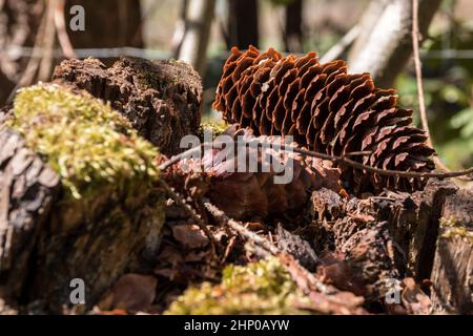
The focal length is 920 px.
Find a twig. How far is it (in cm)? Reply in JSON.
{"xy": [271, 250], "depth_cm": 42.1}
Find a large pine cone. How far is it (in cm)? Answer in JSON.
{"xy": [325, 113], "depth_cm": 51.1}
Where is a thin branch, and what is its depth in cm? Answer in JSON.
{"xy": [190, 214], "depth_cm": 42.1}
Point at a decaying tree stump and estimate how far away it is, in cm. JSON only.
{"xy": [144, 95], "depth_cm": 47.9}
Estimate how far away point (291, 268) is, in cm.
41.1
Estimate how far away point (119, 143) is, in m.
0.402
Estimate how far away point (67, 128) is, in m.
0.402
